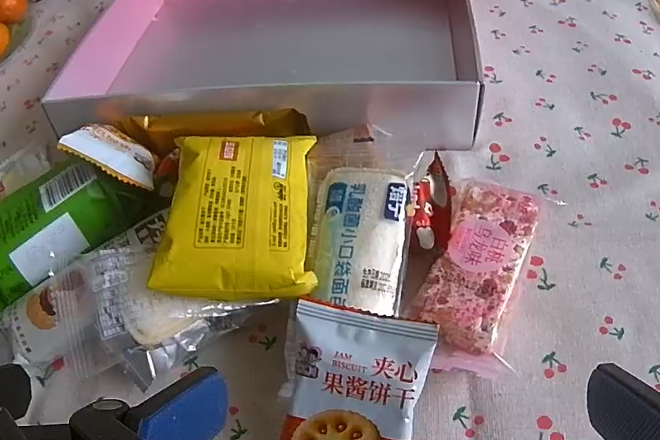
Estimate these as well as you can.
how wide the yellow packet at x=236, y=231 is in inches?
2.1 inches
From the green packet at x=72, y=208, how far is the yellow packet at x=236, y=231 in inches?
3.9 inches
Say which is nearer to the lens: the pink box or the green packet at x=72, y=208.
The green packet
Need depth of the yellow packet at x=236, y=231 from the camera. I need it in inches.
7.8 inches
